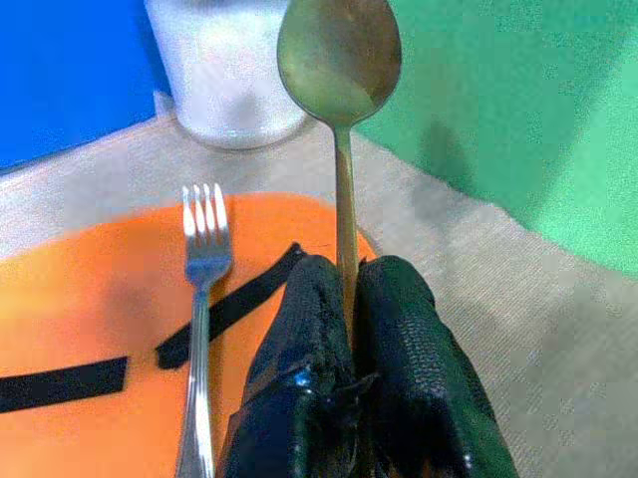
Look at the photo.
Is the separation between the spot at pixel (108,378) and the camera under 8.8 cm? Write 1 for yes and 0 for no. 0
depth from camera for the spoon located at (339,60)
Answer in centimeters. Looks like 13.1 cm.
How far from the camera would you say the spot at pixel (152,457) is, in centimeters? Around 16.5 cm.
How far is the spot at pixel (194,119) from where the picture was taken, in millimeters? Estimated at 306 mm.
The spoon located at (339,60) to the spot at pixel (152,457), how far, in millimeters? Close to 169 mm.
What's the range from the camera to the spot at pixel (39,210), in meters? I'd estimate 0.285 m.
